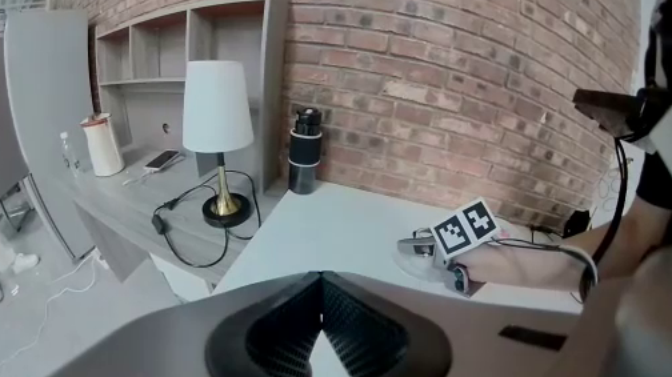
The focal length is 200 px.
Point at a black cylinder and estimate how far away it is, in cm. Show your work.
Position in the image: (304, 145)
Endpoints: (301, 194), (308, 109)
Apparent size = sqrt((308 - 301)^2 + (194 - 109)^2) = 85 px
Actual size: about 25.1 cm
Depth = focal length * actual size / apparent size = 200 * 25.1 / 85 = 59.1 cm
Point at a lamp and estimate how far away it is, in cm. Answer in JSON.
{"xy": [216, 119], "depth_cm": 35.6}
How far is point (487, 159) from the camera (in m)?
0.539
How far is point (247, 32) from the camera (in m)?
0.532
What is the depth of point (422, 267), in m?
0.400
